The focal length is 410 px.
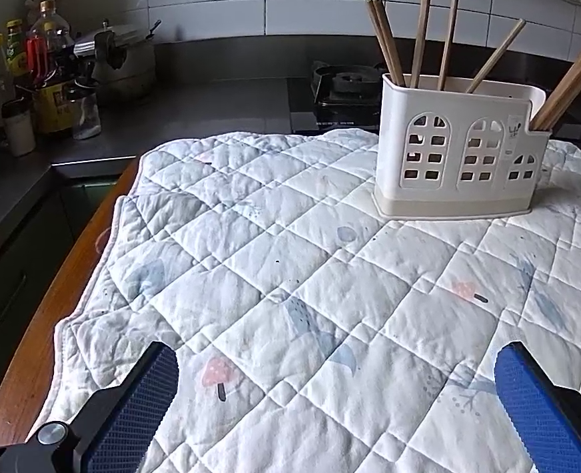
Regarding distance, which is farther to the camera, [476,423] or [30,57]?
[30,57]

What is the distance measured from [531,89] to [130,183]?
1.736 feet

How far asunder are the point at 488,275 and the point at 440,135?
0.467 ft

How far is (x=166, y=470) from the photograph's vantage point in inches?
8.28

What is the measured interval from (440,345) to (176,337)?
0.654 feet

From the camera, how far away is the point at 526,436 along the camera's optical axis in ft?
0.266

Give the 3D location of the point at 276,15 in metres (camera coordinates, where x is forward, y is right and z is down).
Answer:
(1.009, -0.050, -0.600)

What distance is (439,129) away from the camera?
0.370 meters

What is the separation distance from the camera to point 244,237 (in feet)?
1.339

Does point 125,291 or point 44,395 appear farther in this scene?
point 125,291

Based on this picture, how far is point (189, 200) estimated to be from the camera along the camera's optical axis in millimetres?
462

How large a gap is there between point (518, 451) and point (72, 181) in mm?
753

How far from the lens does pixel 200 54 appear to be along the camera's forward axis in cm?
103.3

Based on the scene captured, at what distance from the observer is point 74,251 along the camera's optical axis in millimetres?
412

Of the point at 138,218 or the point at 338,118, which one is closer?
the point at 138,218

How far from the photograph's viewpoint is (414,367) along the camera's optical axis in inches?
10.52

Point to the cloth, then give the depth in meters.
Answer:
(332,306), 0.323 meters

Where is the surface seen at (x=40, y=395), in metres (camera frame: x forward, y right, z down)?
(0.257, -0.196, 0.120)
